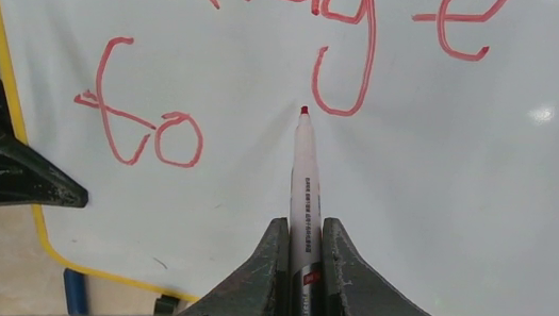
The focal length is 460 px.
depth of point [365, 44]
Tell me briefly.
Point [365, 44] sits 7.3 inches from the camera.
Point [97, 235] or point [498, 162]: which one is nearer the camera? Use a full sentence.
Looking at point [97, 235] and point [498, 162], the camera sits closer to point [498, 162].
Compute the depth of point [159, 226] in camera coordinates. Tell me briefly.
From the lens, point [159, 226] is about 11.1 inches away.
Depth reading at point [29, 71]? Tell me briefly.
The camera is separated from point [29, 71] by 9.0 inches.
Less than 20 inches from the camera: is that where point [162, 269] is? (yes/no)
yes
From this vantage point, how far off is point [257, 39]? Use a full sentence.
The distance between the camera and point [257, 39] comes out to 7.6 inches.
